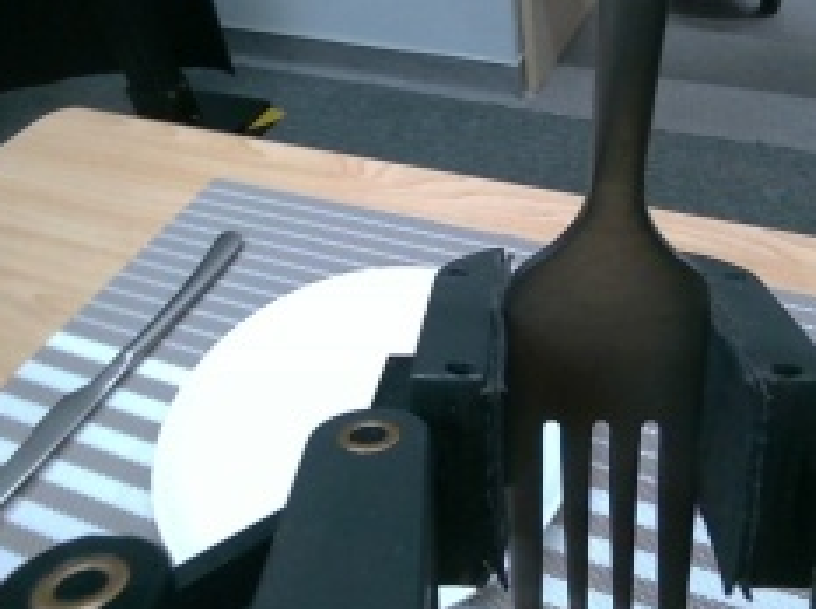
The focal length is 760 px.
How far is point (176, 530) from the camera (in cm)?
32.4
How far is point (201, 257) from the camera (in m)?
0.478
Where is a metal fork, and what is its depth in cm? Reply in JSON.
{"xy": [604, 295], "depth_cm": 8.7}
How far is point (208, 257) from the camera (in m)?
0.467
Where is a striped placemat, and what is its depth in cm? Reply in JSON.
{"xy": [316, 239], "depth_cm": 48.2}
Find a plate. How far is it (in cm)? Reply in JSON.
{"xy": [292, 369], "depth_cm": 39.9}
